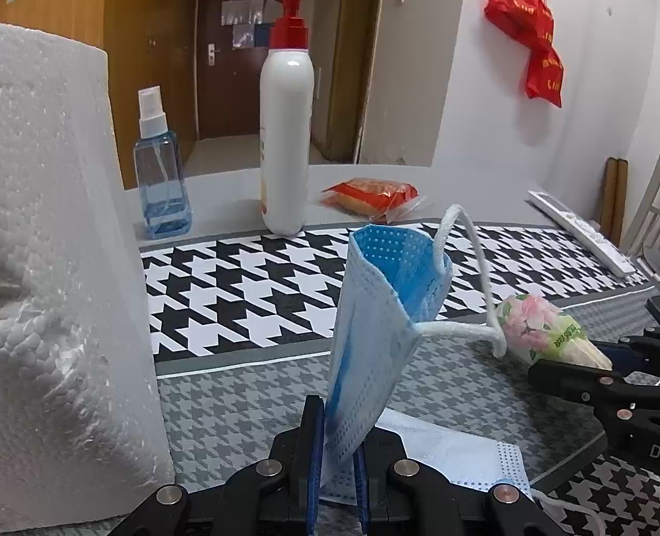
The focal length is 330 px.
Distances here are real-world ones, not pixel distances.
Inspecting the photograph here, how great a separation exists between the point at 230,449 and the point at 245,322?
0.08 metres

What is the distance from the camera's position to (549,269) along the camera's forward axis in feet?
0.88

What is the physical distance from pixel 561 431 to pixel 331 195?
269 millimetres

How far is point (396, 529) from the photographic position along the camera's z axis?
5.5 centimetres

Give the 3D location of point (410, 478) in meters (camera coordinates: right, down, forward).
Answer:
(0.020, 0.050, 0.065)

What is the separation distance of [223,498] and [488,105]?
1.49 meters

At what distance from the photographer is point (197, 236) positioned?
257 mm

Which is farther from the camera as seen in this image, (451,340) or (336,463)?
(451,340)

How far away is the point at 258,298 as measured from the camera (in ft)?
0.66

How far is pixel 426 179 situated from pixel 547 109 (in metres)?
1.37

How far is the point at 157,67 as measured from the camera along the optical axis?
1487 mm

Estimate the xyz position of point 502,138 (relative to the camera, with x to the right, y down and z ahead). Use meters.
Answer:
(0.766, -0.618, 1.252)

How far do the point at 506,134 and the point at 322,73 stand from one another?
1961 mm

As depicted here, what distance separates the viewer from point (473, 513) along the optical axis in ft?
0.18

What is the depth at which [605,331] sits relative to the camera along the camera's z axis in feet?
0.66

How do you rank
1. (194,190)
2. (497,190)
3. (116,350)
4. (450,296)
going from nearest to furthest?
(116,350) → (450,296) → (194,190) → (497,190)

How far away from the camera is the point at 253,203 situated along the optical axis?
0.31 m

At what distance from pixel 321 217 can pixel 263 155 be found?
8.5cm

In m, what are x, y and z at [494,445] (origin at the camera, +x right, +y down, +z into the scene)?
(0.080, 0.082, 0.125)

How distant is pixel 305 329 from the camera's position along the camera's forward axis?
183 millimetres

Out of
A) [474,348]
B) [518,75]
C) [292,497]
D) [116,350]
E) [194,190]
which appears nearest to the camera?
[292,497]

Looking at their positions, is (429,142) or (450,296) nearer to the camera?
(450,296)

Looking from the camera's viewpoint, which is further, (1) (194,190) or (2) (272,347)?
(1) (194,190)
